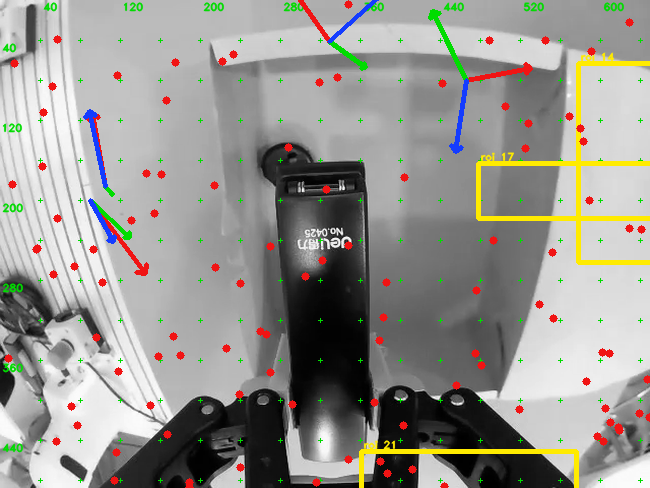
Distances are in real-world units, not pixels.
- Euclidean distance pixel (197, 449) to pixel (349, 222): 3.2 inches.
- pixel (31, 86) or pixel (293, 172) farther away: Pixel (31, 86).
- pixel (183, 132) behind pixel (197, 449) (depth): 6.8 inches.
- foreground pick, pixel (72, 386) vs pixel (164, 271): Pixel (164, 271).
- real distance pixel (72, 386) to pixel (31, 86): 19.9 inches.
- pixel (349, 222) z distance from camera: 4.4 inches.
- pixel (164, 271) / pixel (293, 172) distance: 10.1 inches.
